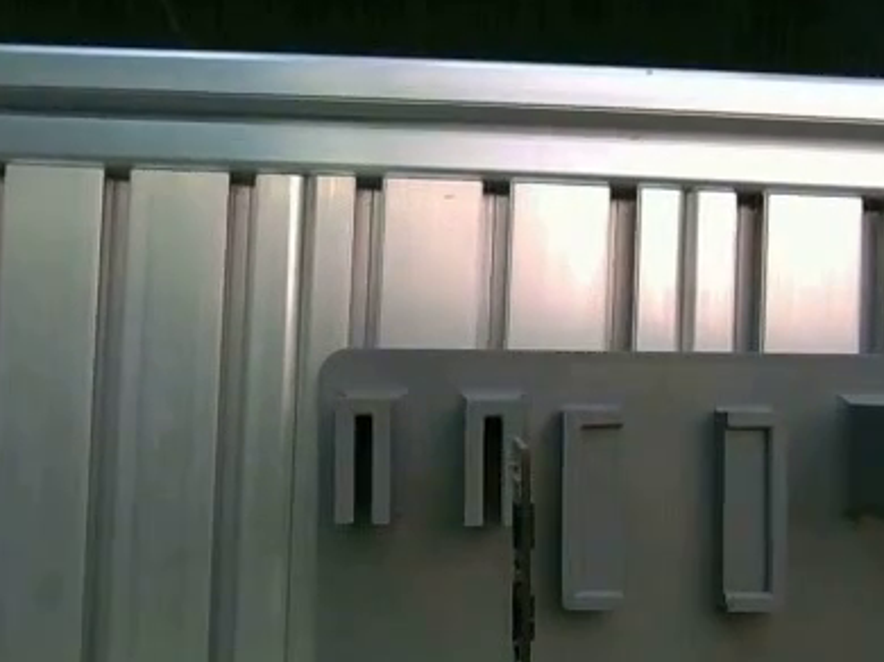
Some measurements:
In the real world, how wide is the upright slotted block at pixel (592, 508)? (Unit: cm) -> 1.9
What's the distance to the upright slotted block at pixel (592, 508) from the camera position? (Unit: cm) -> 26.0
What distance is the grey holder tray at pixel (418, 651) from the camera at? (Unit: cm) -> 26.8
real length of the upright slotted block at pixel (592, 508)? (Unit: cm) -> 5.8
